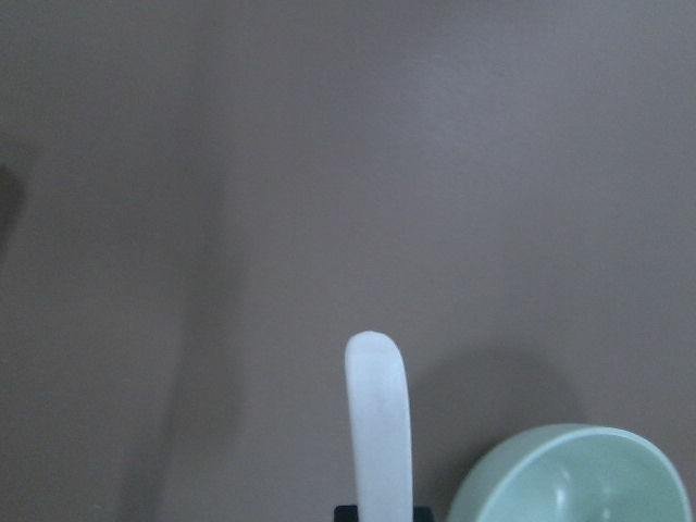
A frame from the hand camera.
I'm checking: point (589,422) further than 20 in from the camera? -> no
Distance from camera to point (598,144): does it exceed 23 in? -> no
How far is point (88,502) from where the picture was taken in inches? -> 9.0 in
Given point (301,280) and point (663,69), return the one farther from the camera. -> point (663,69)
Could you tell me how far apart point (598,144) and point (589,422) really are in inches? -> 7.0 in
